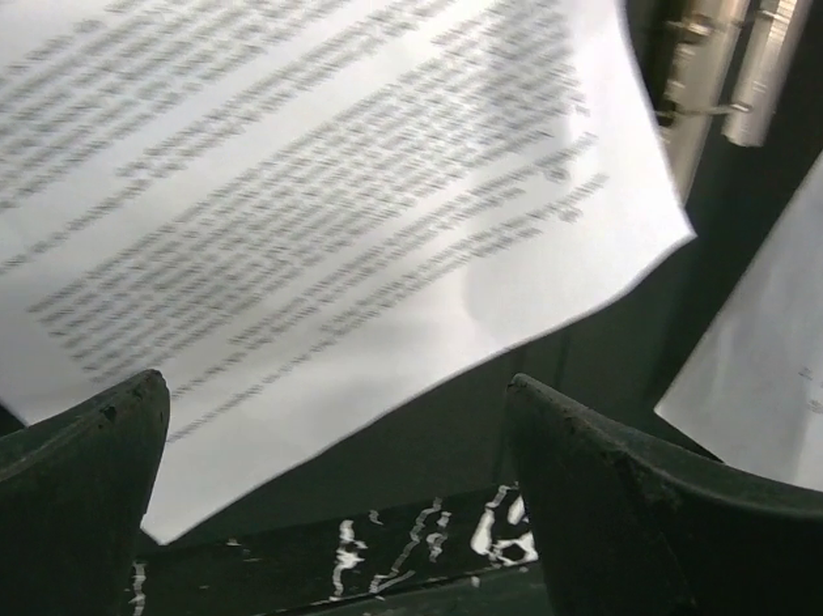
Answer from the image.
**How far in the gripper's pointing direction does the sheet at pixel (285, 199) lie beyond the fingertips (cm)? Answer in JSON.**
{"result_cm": 4.4}

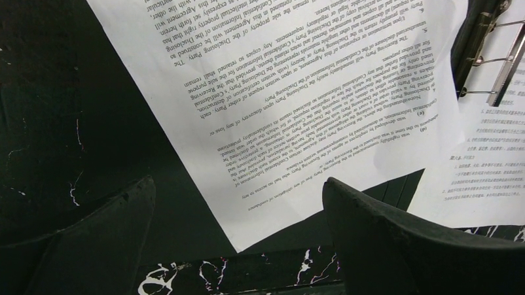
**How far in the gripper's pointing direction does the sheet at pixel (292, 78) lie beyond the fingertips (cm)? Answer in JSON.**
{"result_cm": 6.9}

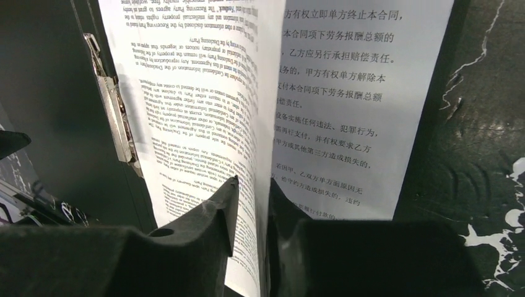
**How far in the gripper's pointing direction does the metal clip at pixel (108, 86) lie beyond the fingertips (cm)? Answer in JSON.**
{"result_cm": 10.2}

